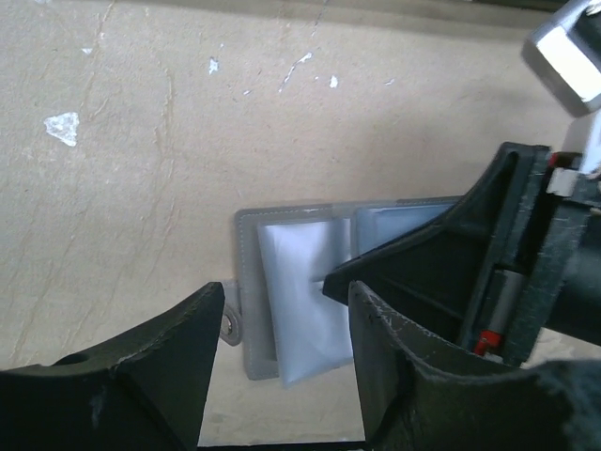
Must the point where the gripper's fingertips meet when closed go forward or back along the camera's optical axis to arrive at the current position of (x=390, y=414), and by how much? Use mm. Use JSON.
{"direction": "back", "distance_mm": 66}

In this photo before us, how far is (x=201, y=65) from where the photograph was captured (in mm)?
203

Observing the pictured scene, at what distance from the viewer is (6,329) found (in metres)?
0.192

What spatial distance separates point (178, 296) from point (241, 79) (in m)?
0.130

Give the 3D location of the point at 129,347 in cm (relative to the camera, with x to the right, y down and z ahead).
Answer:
(-3.9, 2.6, 8.1)

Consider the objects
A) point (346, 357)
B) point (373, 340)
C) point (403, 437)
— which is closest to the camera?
point (403, 437)

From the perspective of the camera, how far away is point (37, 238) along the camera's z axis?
0.192 meters

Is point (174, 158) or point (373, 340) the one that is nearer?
point (373, 340)

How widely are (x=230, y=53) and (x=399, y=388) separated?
196mm

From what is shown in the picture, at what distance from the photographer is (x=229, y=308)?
0.219 meters

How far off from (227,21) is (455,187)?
17.6 cm

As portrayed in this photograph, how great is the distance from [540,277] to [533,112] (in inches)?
6.74

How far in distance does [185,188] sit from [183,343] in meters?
0.129

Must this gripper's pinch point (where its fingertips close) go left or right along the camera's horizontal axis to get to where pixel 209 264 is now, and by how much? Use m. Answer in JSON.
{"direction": "left", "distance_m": 0.048}

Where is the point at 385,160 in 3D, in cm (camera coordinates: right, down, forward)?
(5.1, -4.4, 23.3)

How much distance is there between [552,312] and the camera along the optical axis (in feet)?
0.490

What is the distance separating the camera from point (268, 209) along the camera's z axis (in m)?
0.219

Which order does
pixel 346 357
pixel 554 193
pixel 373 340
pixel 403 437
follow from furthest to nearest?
pixel 346 357
pixel 554 193
pixel 373 340
pixel 403 437

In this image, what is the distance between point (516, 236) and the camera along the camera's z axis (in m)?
0.144

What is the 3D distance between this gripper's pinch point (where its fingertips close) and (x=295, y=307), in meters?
0.080

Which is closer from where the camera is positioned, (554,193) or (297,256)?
(554,193)

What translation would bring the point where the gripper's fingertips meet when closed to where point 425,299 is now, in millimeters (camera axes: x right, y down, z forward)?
(66, 9, 27)

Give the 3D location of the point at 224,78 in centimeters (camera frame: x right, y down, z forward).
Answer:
(-4.6, -8.5, 20.6)

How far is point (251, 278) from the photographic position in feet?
0.722

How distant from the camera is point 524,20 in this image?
248 millimetres

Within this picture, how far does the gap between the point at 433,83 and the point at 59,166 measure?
0.744 ft
